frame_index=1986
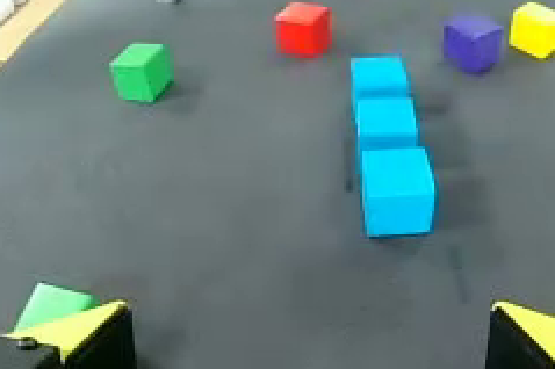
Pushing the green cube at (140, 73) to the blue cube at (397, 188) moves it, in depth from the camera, closer
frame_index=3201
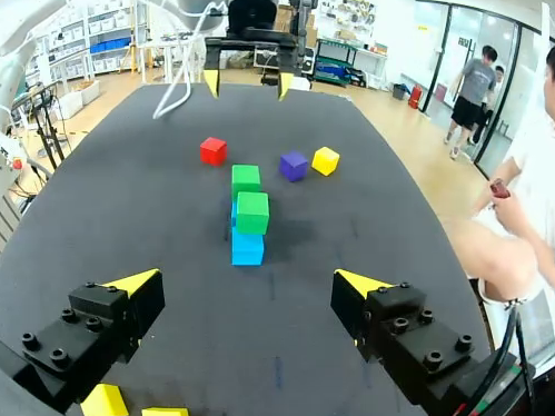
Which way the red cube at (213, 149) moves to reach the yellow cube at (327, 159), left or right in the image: right.
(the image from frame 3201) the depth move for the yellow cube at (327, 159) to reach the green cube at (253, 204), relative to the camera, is closer
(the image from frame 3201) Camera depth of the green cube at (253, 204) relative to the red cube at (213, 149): closer.
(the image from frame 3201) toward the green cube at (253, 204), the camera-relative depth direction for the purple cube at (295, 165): closer
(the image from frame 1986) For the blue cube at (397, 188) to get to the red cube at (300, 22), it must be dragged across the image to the left.
